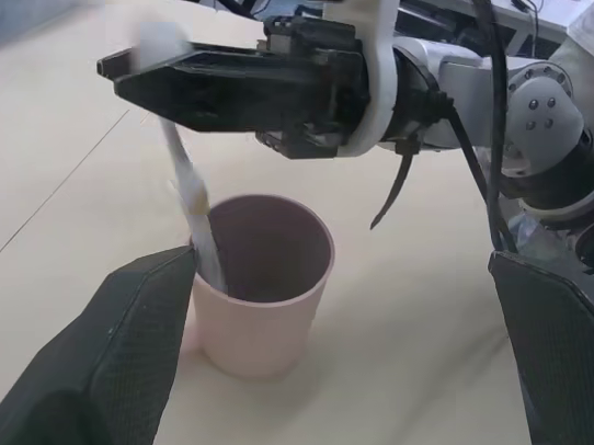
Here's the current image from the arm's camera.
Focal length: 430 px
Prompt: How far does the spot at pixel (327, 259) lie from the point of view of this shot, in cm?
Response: 24.5

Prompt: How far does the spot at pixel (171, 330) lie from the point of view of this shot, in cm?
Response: 8.5

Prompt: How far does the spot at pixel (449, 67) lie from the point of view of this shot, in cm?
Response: 22.1

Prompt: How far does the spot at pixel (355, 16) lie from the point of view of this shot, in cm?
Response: 17.8

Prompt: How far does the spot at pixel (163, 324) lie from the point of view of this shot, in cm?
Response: 8.0

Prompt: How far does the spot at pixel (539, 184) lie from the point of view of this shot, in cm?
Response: 27.6

